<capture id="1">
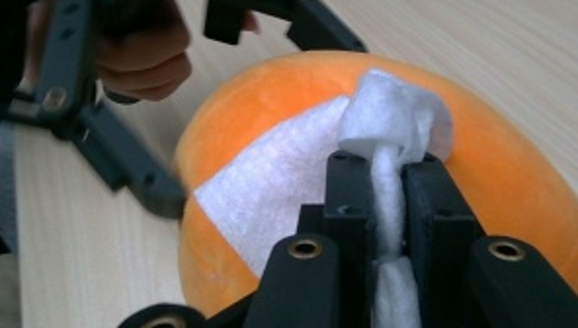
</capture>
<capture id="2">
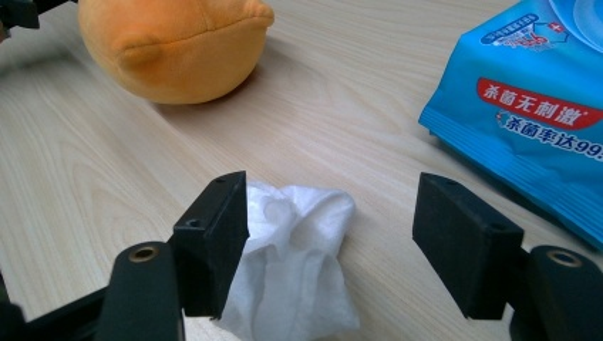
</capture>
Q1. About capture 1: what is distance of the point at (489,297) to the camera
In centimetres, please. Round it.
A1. I'd say 6 cm.

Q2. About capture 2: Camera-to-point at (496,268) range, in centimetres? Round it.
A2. The depth is 7 cm.

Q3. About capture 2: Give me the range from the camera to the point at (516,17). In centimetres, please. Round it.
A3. Roughly 15 cm.

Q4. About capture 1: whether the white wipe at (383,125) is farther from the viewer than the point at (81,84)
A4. No.

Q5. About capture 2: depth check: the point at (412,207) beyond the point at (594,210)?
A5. Yes.

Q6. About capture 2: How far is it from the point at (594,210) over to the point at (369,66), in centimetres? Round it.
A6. The distance is about 18 cm.

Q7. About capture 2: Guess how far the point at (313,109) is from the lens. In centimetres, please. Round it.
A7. 23 cm.

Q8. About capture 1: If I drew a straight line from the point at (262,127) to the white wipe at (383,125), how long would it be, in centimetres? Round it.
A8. It's about 4 cm.

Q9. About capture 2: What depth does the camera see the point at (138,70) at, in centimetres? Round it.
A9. The depth is 19 cm.

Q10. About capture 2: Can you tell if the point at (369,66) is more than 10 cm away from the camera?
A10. Yes.

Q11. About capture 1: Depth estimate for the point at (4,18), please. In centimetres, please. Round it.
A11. 15 cm or so.

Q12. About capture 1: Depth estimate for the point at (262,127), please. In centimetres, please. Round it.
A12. About 12 cm from the camera.

